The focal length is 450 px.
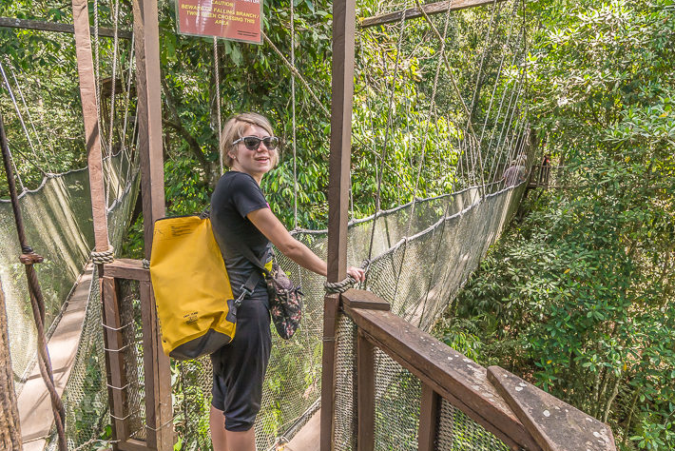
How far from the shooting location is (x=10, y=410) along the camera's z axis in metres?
0.58

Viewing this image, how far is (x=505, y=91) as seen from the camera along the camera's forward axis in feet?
14.2

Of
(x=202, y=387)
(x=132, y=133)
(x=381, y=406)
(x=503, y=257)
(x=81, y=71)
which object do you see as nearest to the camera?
(x=381, y=406)

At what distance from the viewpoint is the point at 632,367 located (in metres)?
2.89

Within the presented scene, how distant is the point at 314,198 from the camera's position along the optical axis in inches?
139

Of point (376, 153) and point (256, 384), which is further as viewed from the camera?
point (376, 153)

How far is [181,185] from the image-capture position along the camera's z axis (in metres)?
4.09

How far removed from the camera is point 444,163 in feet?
14.8

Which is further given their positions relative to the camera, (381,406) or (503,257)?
(503,257)

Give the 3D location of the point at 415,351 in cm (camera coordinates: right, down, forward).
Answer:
(15, 24, 85)

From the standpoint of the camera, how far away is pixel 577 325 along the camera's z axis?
2.98 m

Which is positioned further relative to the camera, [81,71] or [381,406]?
[81,71]

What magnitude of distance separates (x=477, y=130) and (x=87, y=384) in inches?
238

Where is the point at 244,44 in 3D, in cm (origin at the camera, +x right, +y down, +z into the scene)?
(-60, -121, 317)

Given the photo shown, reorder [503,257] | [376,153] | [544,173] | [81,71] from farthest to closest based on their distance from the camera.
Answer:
[544,173]
[503,257]
[376,153]
[81,71]

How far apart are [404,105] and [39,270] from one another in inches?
113

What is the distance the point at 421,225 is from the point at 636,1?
96.7 inches

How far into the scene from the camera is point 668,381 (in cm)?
257

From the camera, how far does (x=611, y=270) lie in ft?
9.64

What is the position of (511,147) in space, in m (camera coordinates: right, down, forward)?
(1.99, -0.88, 4.94)

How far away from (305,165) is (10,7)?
3.33 m

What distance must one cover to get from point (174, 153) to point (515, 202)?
3.92m

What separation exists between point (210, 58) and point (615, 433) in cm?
424
